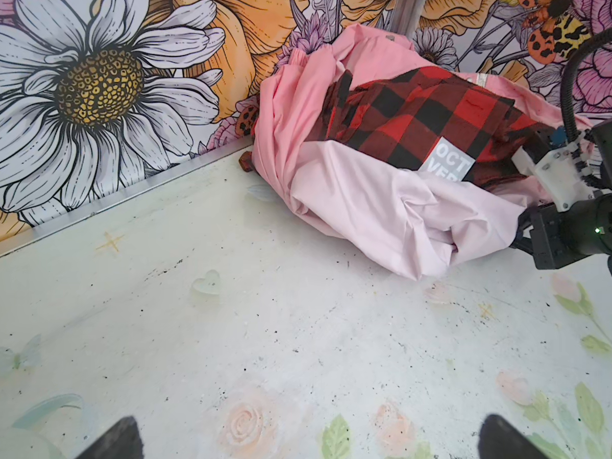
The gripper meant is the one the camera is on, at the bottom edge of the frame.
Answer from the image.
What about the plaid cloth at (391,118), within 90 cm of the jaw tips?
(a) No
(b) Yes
(b)
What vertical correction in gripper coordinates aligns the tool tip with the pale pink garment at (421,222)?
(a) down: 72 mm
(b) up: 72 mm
(a)
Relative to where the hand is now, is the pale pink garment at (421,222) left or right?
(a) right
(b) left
(a)
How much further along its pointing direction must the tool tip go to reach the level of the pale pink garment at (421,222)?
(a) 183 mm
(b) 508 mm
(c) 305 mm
(c)
